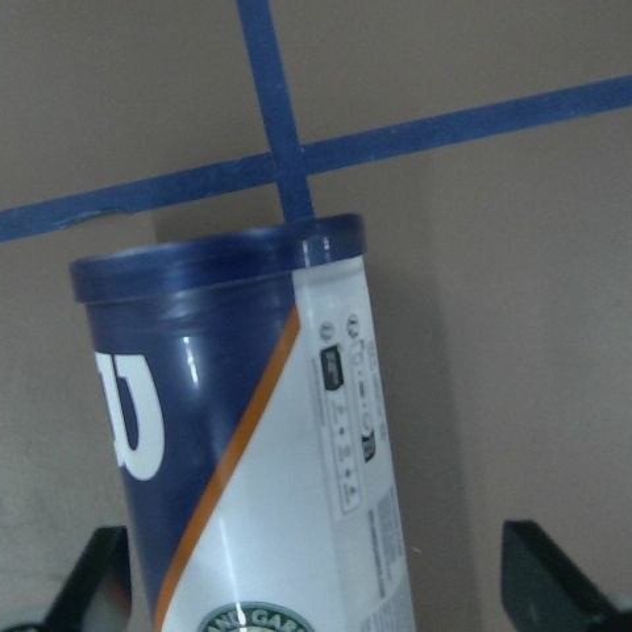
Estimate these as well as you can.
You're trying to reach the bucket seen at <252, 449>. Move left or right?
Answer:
Left.
